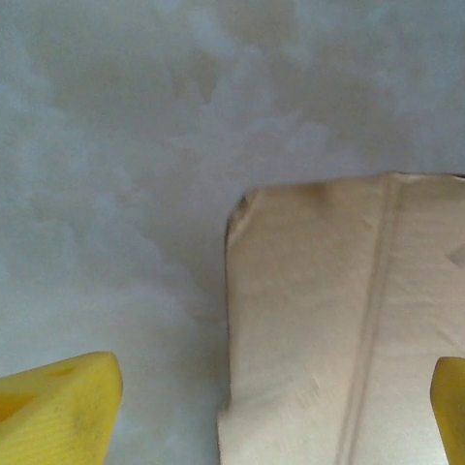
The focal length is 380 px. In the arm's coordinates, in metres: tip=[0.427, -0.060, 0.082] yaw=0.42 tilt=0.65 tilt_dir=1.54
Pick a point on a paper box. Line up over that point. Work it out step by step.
Paper box: at (350, 299)
Where the gripper would land: (226, 338)
Offset right in the picture ≈ 0.057 m
Offset up in the picture ≈ 0.015 m
Picture right, in the arm's axes = (cos(yaw), sin(yaw)) = (cos(0.42), sin(0.42)) = (0.913, 0.408)
Picture up, in the arm's axes = (-sin(yaw), cos(yaw)) = (-0.408, 0.913)
Move = offset right × picture right + offset up × picture up = 0.057 × (0.913, 0.408) + 0.015 × (-0.408, 0.913) = (0.046, 0.037) m
Goal = tip + move = (0.427, -0.060) + (0.046, 0.037) = (0.473, -0.023) m
Length of the move = √(0.046² + 0.037²) = 0.059 m
Lined up to begin with (within 0.02 m)? 0.059 ≥ 0.02, so no
